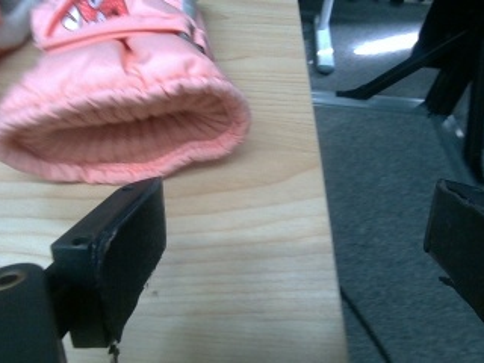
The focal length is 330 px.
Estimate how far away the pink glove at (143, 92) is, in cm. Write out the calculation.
Actual size ≈ 8.7 cm
Opposite edges: (9, 92), (238, 92)
Size in pixels = 238 - 9 = 229 px
Depth = focal length × actual size / size in pixels = 330 × 8.7 / 229 = 12.5 cm
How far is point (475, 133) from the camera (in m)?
1.038
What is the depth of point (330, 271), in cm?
12.9
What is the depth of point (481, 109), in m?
1.028
